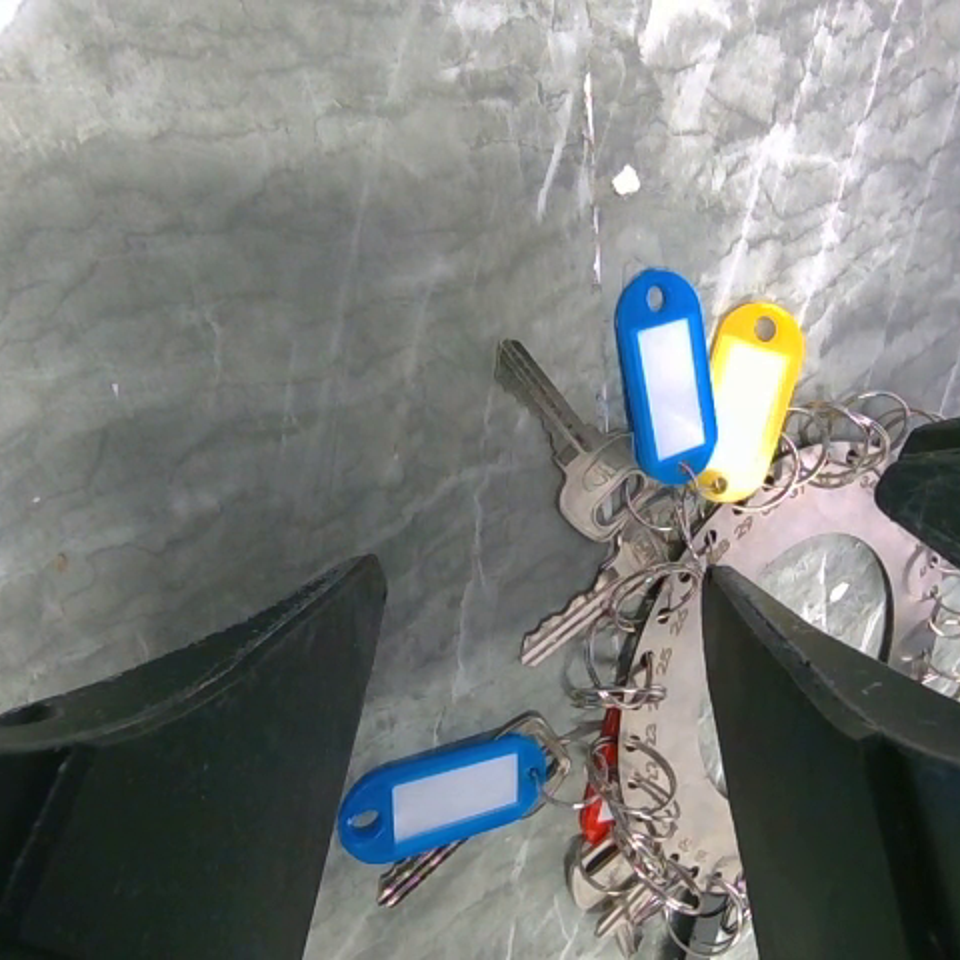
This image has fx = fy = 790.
[request] If the yellow tag at (x=759, y=349) and the blue tag at (x=417, y=805) were both pushed rightward across the camera's view, which of the yellow tag at (x=759, y=349) or the blue tag at (x=417, y=805) would be in the lead?
[A] the yellow tag [B] the blue tag
[reply] A
[request] If you average the pixel positions of the yellow tag at (x=759, y=349) and the blue tag at (x=417, y=805), is the result to the right or left of the yellow tag at (x=759, y=349)?
[A] left [B] right
[reply] A
